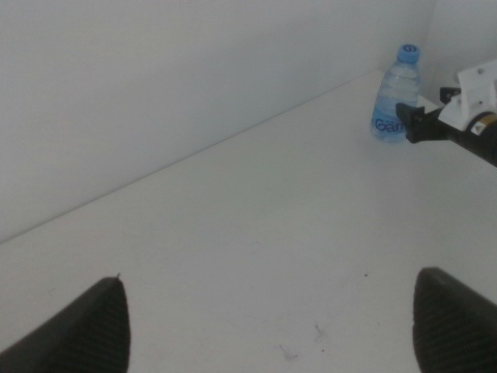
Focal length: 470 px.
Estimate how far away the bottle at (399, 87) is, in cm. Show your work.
Physical size ≈ 16.2 cm
Opposite edges: (385, 141), (412, 44)
Size in the image = √((412 - 385)² + (141 - 44)²) = 101 px
Depth = focal length · physical size / size in the image = 470 · 16.2 / 101 = 75.4 cm
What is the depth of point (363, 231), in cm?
66.7
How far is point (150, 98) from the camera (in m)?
0.67
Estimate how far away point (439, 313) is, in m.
0.10
